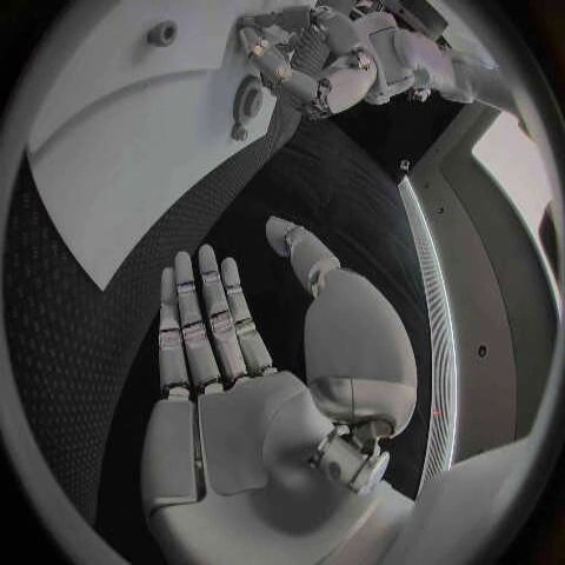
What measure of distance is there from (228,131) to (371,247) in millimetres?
1161

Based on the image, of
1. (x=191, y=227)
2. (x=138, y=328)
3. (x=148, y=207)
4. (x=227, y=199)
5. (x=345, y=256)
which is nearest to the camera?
(x=148, y=207)

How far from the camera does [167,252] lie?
7.56 inches

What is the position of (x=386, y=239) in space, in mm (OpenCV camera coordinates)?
(944, -291, 1165)

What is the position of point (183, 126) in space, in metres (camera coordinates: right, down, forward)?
(-0.089, -0.116, 0.104)

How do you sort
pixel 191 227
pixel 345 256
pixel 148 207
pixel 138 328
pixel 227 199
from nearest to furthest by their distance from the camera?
pixel 148 207
pixel 138 328
pixel 191 227
pixel 227 199
pixel 345 256

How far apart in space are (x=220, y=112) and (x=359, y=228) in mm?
1174

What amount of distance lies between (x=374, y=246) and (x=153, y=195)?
4.256 ft

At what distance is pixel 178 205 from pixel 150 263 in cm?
7.0

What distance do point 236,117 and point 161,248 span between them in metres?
0.17

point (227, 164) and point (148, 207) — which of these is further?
point (227, 164)

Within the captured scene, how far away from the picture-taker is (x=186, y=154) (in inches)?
5.17

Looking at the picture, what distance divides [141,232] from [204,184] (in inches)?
4.78

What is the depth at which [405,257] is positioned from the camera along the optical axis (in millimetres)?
1186

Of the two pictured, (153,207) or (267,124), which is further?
(267,124)

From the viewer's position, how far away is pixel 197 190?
0.20m

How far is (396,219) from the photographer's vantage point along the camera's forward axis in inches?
52.01

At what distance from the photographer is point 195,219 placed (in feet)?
0.77

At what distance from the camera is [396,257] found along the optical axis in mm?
1129

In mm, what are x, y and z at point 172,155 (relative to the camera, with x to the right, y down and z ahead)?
(-102, -97, 114)

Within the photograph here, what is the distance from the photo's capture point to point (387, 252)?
43.69 inches

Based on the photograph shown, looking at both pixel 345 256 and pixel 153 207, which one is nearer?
pixel 153 207

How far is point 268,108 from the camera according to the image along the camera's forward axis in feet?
0.82
